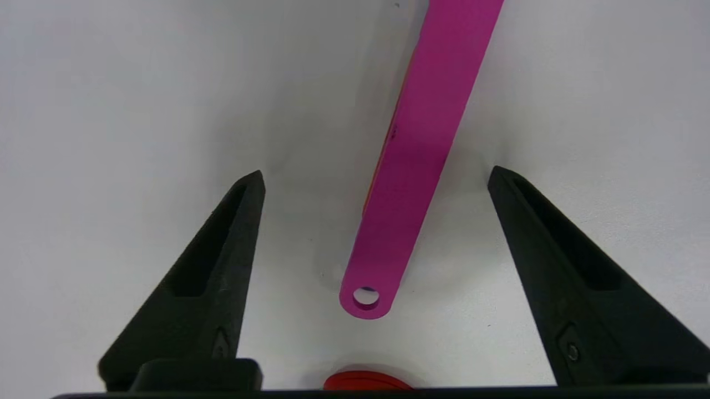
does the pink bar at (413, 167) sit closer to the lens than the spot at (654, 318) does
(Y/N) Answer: N
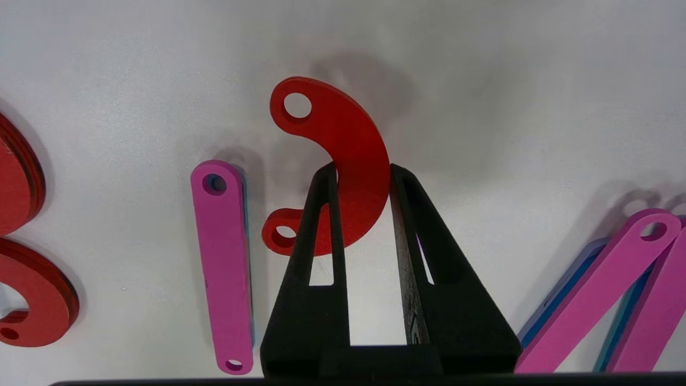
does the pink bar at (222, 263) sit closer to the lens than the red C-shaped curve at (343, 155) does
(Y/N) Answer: N
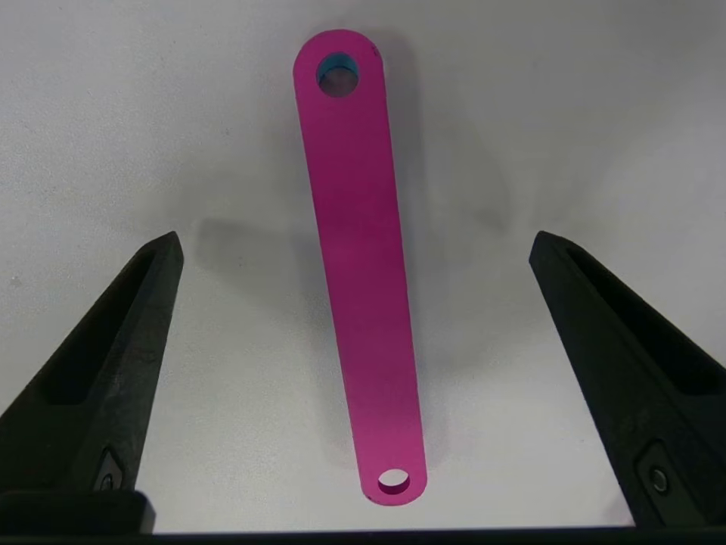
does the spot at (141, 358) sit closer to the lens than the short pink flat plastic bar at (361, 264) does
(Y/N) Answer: Y
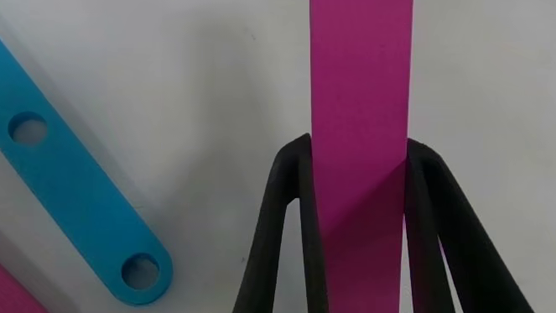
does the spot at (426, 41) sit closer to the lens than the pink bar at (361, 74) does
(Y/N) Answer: N
